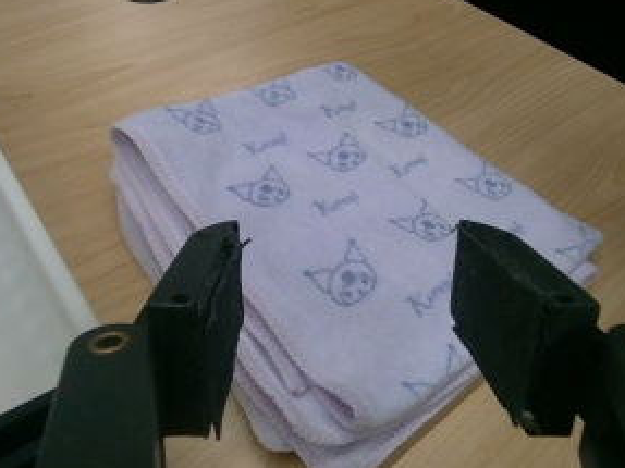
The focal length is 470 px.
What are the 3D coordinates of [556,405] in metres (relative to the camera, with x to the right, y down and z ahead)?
(0.038, 0.027, 0.075)

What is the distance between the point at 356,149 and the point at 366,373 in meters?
0.126

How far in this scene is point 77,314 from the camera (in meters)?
0.119

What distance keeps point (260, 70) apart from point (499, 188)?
0.191 m

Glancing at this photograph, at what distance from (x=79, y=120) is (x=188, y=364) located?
269mm

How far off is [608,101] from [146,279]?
0.356m

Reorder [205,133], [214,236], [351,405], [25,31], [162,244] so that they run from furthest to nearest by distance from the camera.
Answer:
[25,31], [205,133], [162,244], [351,405], [214,236]

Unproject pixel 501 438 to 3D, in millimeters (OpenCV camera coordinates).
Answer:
(76, 82, 192)

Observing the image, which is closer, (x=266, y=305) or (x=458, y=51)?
(x=266, y=305)

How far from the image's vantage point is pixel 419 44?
391 mm

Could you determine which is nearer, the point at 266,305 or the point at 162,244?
the point at 266,305

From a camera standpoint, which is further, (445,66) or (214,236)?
(445,66)

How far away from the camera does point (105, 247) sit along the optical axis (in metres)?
0.233

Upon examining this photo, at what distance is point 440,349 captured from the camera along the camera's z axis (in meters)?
0.189

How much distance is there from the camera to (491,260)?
0.085m

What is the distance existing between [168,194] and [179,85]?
13.8 centimetres

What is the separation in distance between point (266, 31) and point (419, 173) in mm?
206

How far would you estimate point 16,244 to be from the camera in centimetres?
22.4

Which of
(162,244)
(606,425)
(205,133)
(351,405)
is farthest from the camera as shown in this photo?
(205,133)

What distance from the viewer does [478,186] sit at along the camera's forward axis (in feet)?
0.822

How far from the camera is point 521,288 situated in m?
0.077

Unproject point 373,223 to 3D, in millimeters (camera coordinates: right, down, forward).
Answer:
(28, -5, 221)

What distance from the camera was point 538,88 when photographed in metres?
0.364
